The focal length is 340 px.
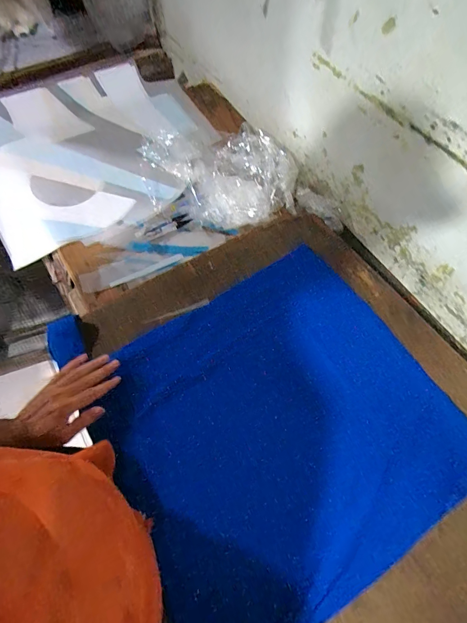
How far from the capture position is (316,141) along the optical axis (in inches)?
30.65

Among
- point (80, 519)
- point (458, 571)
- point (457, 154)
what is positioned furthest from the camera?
point (457, 154)

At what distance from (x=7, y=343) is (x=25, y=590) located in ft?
4.861

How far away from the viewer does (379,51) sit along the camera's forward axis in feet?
1.816

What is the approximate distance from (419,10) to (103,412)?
74.9 cm

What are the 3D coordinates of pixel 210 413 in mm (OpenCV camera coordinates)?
(-40, 179, 592)

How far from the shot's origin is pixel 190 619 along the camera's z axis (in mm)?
453

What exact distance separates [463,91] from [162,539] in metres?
0.781

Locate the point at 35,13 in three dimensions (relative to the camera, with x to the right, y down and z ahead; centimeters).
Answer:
(-60.9, -91.7, 104.6)

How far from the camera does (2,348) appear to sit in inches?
57.72

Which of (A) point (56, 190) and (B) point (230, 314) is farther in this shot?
(A) point (56, 190)

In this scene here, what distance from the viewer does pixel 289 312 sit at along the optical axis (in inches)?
25.74

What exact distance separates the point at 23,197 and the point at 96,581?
3.412 feet

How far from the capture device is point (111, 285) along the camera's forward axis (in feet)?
2.358

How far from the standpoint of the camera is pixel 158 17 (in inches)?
43.17

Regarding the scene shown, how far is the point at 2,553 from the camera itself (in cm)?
23.5

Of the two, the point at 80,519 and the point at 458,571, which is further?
the point at 458,571

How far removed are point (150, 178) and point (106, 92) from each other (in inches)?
14.17

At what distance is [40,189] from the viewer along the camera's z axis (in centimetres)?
79.9

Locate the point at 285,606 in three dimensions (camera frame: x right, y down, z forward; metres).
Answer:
(0.070, 0.397, 0.457)

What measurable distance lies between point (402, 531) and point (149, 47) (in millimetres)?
1523

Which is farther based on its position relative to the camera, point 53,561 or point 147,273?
point 147,273

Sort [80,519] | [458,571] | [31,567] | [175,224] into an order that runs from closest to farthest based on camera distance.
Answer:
[31,567], [80,519], [458,571], [175,224]
